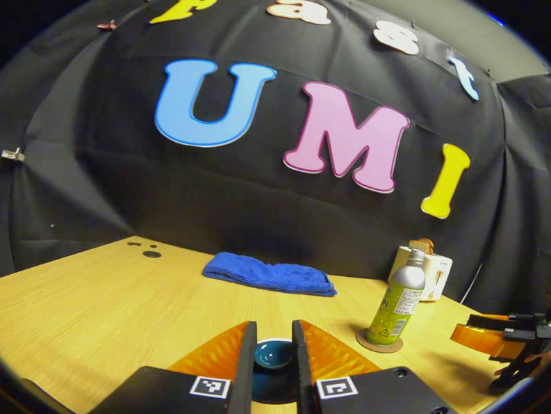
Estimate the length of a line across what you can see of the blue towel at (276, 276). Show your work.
Actual size ≈ 33.6 cm
Edge pixels: (206, 264), (334, 286)
Size in the image = √((334 − 206)² + (286 − 264)²) = 130 px
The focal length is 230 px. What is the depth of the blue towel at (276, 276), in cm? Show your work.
Depth = focal length × actual size ÷ size in the image = 230 × 33.6 ÷ 130 = 59.4 cm
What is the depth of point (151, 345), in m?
0.207
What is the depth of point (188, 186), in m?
0.631
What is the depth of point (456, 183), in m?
0.675
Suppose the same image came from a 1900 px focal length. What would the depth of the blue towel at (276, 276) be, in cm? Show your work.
Depth = focal length × actual size ÷ size in the image = 1900 × 33.6 ÷ 130 = 491.1 cm
